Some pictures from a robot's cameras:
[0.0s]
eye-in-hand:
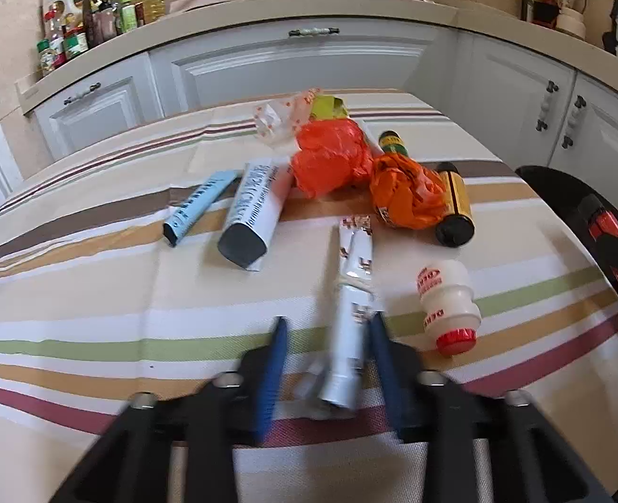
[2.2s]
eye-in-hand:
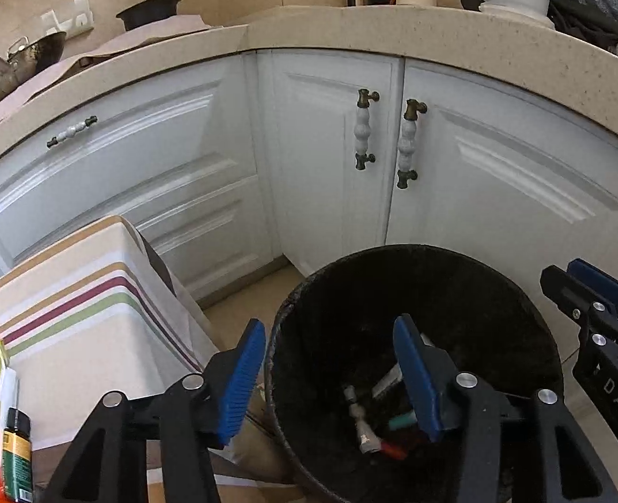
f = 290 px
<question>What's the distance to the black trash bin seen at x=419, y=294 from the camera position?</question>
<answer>Close to 32.2 cm.</answer>
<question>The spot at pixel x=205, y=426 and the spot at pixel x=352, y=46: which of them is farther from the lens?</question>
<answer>The spot at pixel x=352, y=46 is further.</answer>
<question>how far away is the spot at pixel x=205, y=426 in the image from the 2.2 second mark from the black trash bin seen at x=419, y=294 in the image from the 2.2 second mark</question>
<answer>Looks like 30.3 cm.</answer>
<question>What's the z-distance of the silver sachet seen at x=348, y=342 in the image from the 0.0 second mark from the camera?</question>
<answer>About 10.6 cm.</answer>
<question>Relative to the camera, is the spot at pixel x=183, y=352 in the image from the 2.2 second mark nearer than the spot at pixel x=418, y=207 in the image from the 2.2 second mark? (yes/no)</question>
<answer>Yes.</answer>
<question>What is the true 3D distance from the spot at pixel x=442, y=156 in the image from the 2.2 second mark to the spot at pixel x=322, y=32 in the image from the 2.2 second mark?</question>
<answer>I'd say 24.4 cm.</answer>
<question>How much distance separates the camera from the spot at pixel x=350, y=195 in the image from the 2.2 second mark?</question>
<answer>About 49.8 cm.</answer>
